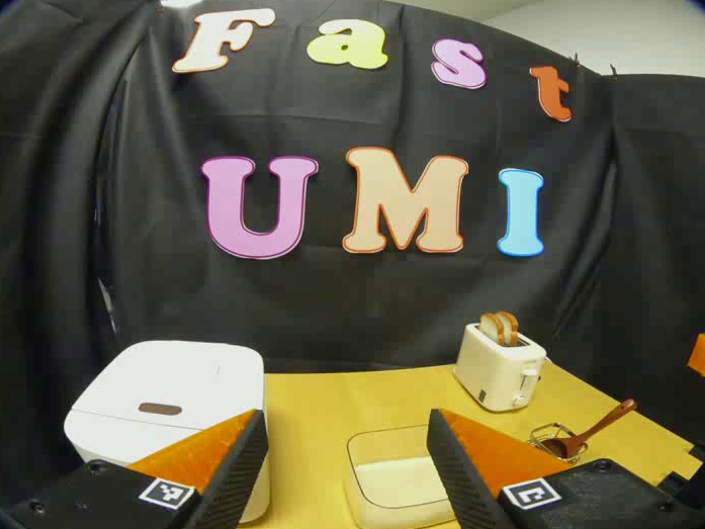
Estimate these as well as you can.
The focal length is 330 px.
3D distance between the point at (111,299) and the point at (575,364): 133 centimeters
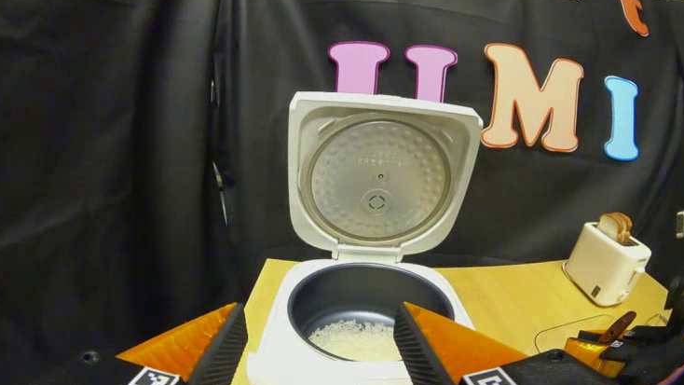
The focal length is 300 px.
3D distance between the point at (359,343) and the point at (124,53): 63 centimeters
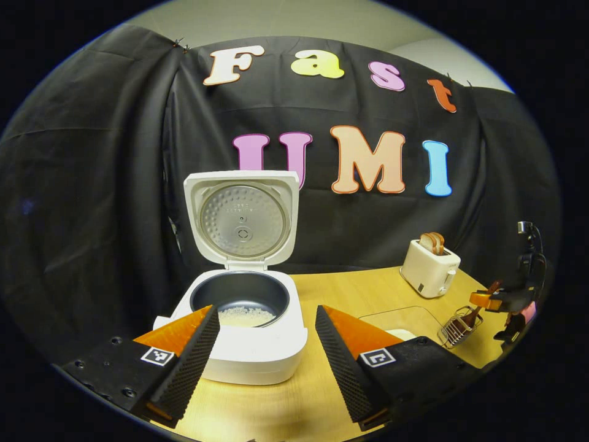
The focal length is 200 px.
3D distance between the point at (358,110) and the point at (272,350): 85 centimeters
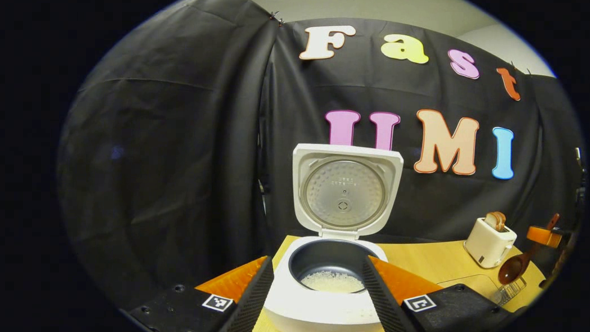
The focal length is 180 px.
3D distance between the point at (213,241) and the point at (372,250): 52 centimeters
